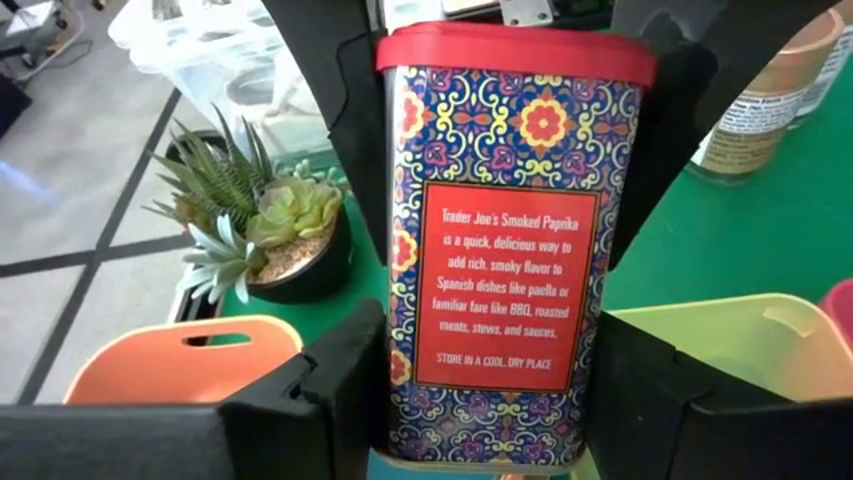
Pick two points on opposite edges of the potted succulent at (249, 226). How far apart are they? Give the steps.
Actual size ≈ 12.5 cm
Edge pixels: (249, 124), (249, 299)
Apparent size = 299 - 124 = 175 px
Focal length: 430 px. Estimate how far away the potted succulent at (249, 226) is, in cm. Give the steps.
Distance from the camera = focal length * actual size / apparent size = 430 * 12.5 / 175 = 30.7 cm
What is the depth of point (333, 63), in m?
0.078
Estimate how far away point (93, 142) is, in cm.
211.5
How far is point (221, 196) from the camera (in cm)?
29.0
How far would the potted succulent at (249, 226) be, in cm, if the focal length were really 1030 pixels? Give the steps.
Distance from the camera = focal length * actual size / apparent size = 1030 * 12.5 / 175 = 73.6 cm
